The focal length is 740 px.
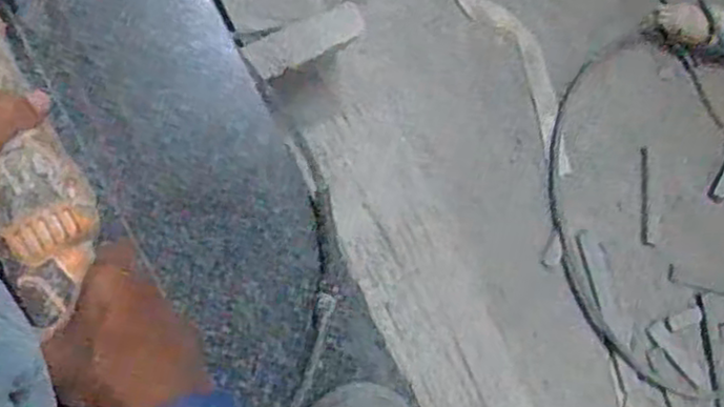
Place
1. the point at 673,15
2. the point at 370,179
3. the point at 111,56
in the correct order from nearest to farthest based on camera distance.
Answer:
the point at 111,56 → the point at 370,179 → the point at 673,15

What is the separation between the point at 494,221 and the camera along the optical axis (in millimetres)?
789

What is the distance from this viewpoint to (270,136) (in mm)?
593

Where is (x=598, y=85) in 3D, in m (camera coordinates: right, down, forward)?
(0.255, -0.127, 0.798)

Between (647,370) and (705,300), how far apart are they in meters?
0.103

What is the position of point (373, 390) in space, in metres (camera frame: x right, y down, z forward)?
(0.009, 0.149, 0.587)

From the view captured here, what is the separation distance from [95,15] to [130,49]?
0.115 ft

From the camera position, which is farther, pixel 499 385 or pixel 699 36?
pixel 699 36

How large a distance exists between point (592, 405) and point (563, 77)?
0.366 m

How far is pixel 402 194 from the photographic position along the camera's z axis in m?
0.639

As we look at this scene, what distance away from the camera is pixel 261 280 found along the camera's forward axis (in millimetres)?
593

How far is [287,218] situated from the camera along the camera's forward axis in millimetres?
596

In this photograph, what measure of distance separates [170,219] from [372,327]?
0.616ft

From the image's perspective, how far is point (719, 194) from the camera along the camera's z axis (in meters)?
0.832

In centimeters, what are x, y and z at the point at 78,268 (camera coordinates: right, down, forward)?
(-17.0, 3.9, 44.4)

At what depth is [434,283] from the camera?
2.123ft

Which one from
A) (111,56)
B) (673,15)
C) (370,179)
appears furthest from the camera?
(673,15)

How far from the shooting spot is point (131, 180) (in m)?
0.573

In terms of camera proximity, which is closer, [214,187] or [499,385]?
[214,187]

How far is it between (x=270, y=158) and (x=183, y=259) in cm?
10.5

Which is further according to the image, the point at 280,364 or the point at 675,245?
the point at 675,245

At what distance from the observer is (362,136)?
0.621 meters

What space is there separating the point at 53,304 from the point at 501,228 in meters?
0.487
